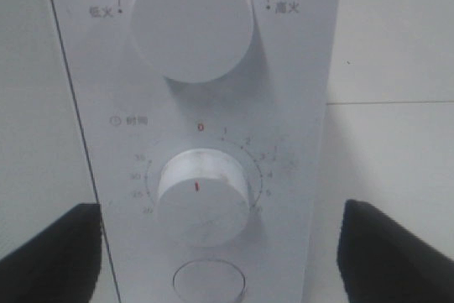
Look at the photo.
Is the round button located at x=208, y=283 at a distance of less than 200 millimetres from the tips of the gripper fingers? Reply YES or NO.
YES.
